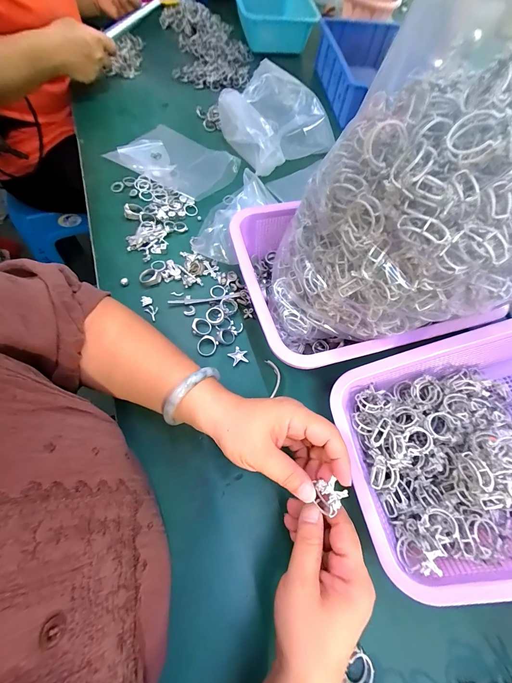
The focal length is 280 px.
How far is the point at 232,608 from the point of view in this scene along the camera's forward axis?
10.10 inches

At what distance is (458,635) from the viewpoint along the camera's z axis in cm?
26.3

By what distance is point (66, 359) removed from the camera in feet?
0.819

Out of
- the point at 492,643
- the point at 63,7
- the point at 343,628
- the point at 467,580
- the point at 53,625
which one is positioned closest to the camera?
the point at 53,625

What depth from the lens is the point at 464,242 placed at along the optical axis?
0.592ft

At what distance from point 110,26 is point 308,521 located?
853mm

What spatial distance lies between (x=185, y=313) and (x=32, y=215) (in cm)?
67.5

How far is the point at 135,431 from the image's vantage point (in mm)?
299

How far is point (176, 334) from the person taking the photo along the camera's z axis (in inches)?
14.15

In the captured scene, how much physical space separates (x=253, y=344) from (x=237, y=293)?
3.15 inches

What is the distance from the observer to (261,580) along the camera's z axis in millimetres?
266

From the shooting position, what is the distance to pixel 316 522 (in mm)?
225

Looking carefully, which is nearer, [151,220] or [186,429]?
[186,429]

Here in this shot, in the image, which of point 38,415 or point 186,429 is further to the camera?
point 186,429

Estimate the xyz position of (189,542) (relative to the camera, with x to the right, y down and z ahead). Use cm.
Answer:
(-6.5, 19.6, 27.9)

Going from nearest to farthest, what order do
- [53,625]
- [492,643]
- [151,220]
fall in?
[53,625]
[492,643]
[151,220]

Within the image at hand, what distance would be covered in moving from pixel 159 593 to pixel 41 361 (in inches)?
8.46

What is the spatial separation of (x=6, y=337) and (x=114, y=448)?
11.2 centimetres

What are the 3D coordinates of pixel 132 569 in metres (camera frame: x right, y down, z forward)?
(-0.088, 0.162, 0.203)

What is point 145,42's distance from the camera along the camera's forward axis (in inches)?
25.78

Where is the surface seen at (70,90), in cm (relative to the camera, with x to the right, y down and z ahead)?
(-35.1, -47.3, 53.7)

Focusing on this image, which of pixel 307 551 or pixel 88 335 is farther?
pixel 88 335

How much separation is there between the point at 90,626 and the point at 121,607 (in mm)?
21
